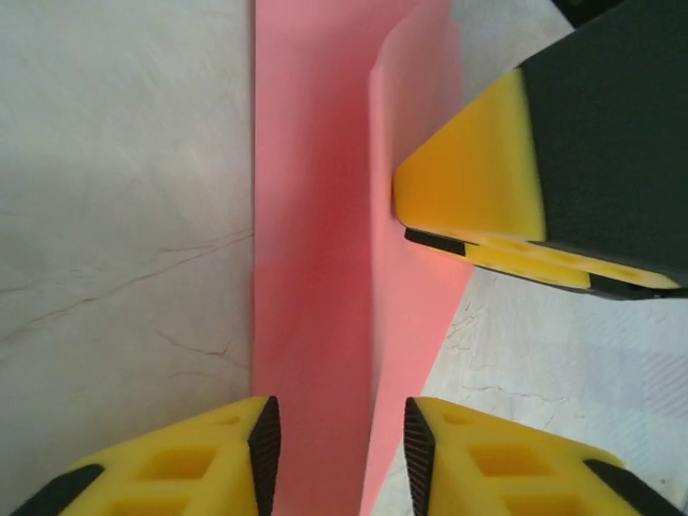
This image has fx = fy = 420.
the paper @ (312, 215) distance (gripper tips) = 5cm.
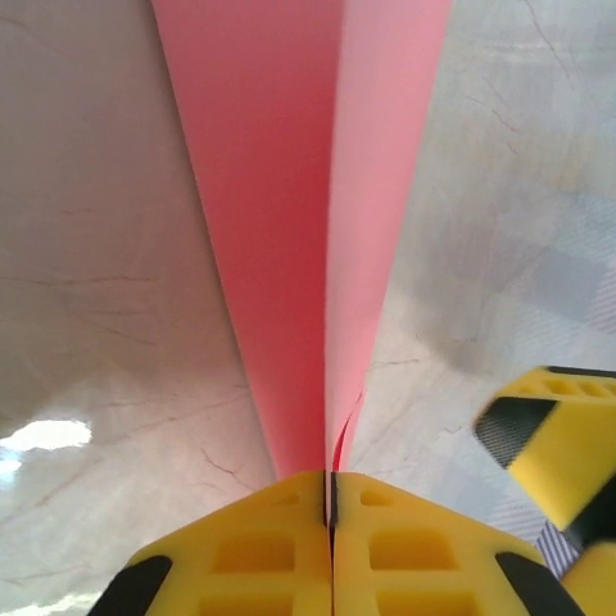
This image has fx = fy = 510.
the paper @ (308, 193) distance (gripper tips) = 6cm.
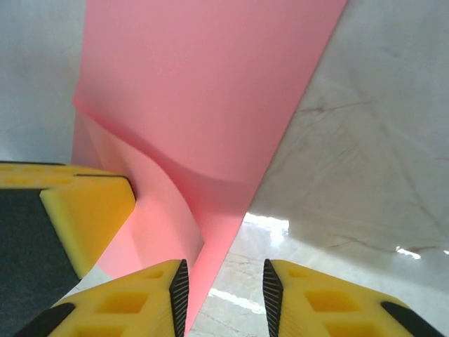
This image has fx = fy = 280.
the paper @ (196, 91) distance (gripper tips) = 7cm.
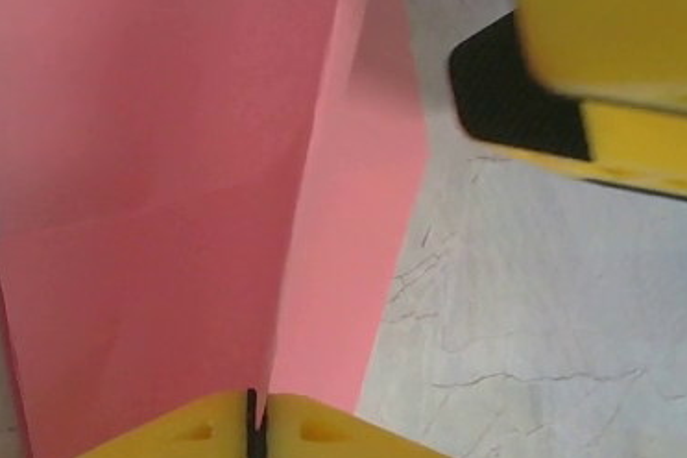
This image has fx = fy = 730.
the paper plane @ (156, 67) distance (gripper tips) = 6cm.
